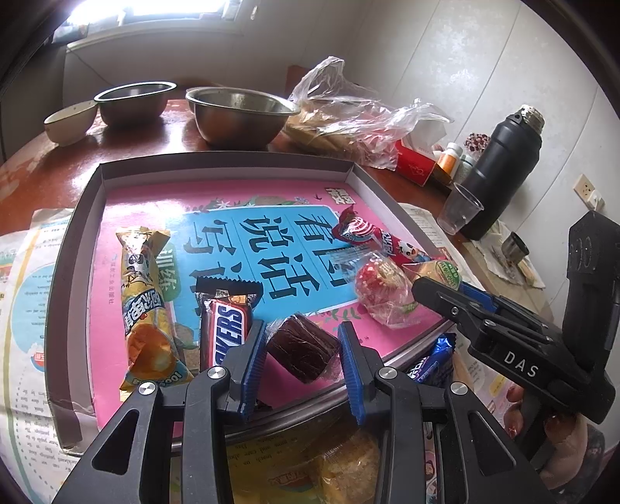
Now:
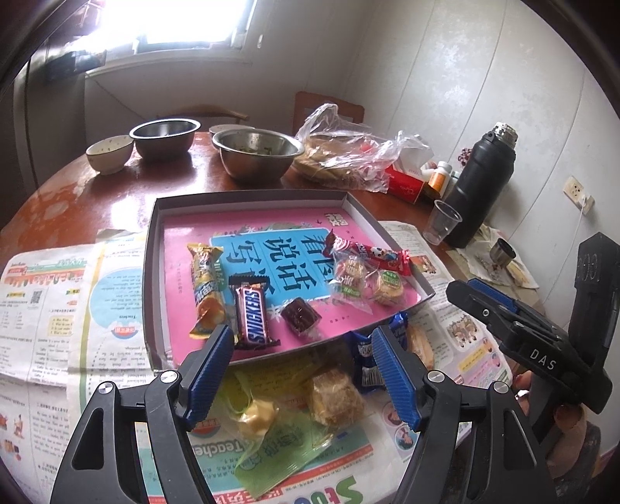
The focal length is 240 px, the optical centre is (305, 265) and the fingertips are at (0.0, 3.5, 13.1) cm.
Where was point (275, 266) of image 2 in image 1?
[256, 260]
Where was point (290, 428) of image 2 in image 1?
out of view
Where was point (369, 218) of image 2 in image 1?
[383, 196]
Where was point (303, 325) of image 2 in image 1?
[310, 369]
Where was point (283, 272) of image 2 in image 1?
[269, 268]
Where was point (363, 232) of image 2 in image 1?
[375, 214]
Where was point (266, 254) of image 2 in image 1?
[244, 240]
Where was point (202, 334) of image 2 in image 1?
[134, 390]
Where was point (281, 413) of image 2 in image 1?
[273, 501]
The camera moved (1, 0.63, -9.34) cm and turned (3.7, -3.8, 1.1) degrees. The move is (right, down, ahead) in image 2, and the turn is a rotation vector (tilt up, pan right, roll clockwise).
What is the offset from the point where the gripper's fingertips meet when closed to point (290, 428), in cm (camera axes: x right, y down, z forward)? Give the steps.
Same point in image 1: out of view, so can't triangulate
Estimated depth ≈ 15.1 cm
Right of the camera ≈ -1.2 cm
Down from the camera ≈ 12.3 cm
From the fingertips = (right, down, depth) - fingertips = (-1.2, 12.3, 15.1) - (0.0, 3.5, 13.1) = (-1.2, 8.8, 2.0) cm
Between the fingers? no
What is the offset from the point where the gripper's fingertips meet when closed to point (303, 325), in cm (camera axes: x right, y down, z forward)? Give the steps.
Same point in image 1: (310, 369)
Lens distortion: small
Corrected for the turn = (310, 369) rotated by (-3.7, 3.8, -1.1) degrees = (329, 388)
Disparity in y = 388 - 325 = 63 px
Pixels from centre = 388 - 265 = 123 px
Depth = (focal length * move down - pixels from centre * move ahead) / disparity = (240 * 0.63 - 123 * (-9.34)) / 63 = (151.2 - (-1148.82)) / 63 = 1300.02 / 63 = 20.6 cm
Right of the camera ≈ -0.2 cm
Down from the camera ≈ 5.3 cm
From the fingertips = (right, down, depth) - fingertips = (-0.2, 5.3, 20.6) - (0.0, 3.5, 13.1) = (-0.2, 1.8, 7.5) cm
Between the fingers? no
